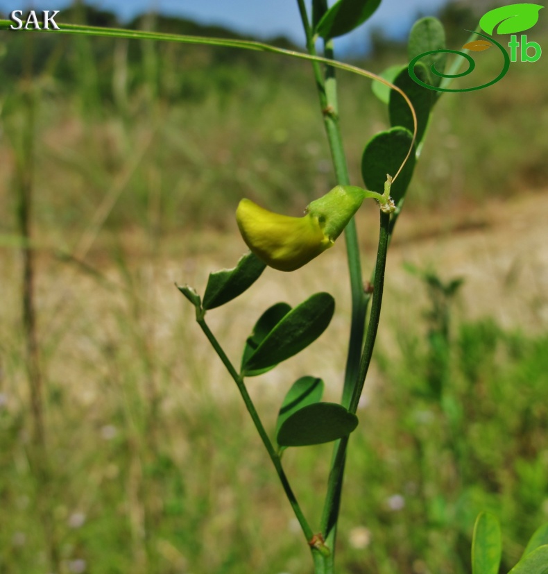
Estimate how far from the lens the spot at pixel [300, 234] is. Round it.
About 11 cm.
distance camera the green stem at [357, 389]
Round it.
About 12 cm.
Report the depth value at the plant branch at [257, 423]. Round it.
About 13 cm.
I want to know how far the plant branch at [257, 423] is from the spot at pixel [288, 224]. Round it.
About 3 cm.
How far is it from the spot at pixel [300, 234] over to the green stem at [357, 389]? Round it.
About 2 cm.
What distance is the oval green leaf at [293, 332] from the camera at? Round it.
About 13 cm.
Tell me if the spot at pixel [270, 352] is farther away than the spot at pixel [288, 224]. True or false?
True.
